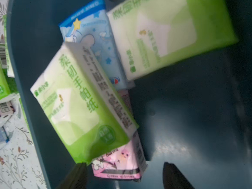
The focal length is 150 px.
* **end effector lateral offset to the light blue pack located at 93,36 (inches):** left 1.0
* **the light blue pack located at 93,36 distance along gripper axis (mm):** 60
